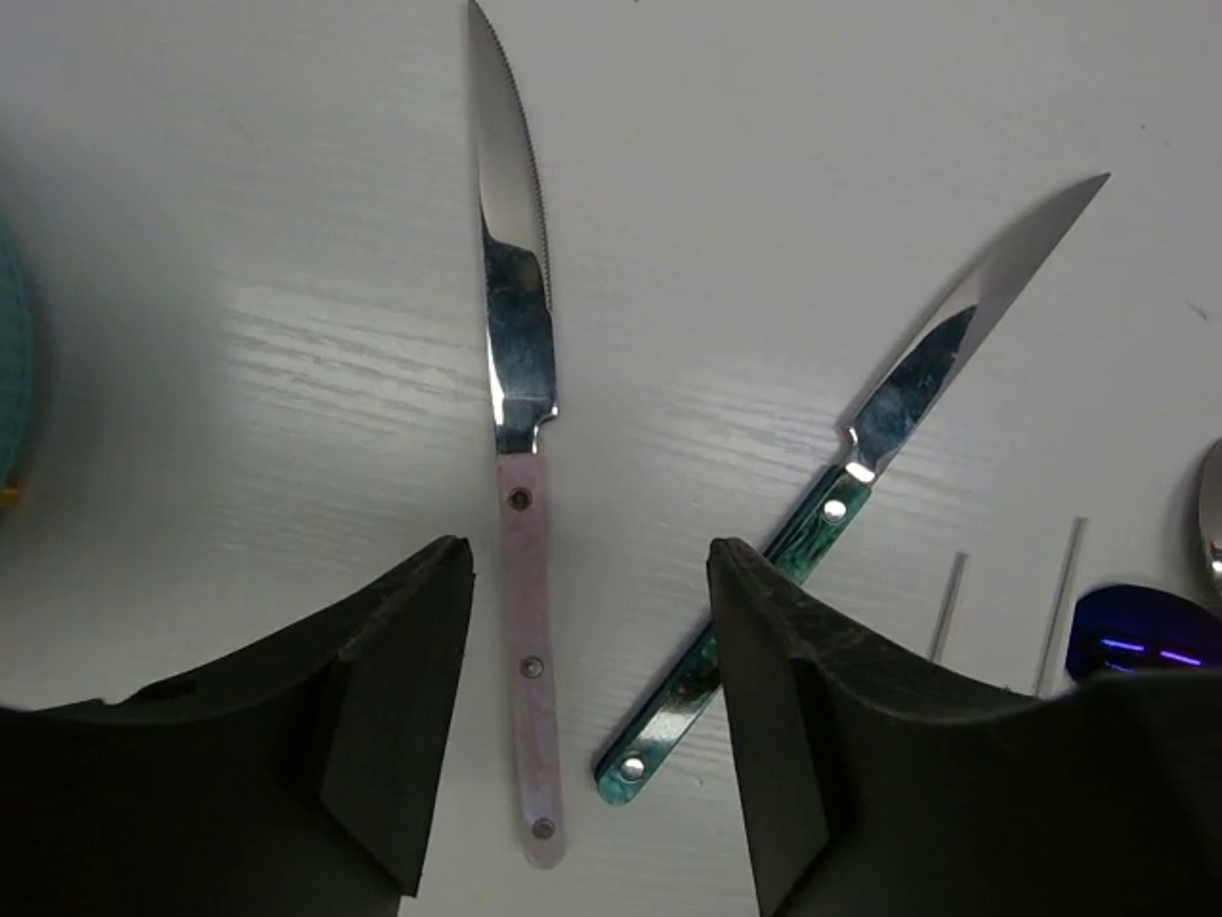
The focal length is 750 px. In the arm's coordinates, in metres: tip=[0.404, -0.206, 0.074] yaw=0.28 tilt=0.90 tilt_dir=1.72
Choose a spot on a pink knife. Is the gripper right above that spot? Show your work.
Pink knife: pixel (518, 440)
Going straight down, the gripper lands at: (564, 529)
Gap right in the picture ~ -0.013 m
Gap up in the picture ~ 0.024 m
Picture right, in the arm's axes = (cos(yaw), sin(yaw)) = (cos(0.28), sin(0.28)) = (0.961, 0.276)
Picture up, in the arm's axes = (-sin(yaw), cos(yaw)) = (-0.276, 0.961)
Move = gap right * picture right + gap up * picture up = -0.013 * (0.961, 0.276) + 0.024 * (-0.276, 0.961) = (-0.019, 0.019) m
Goal = tip + move = (0.404, -0.206) + (-0.019, 0.019) = (0.385, -0.187) m
Length of the move = sqrt((-0.019)**2 + 0.019**2) = 0.027 m
Lined up (within 0.02 m)? 0.027 >= 0.02, so no
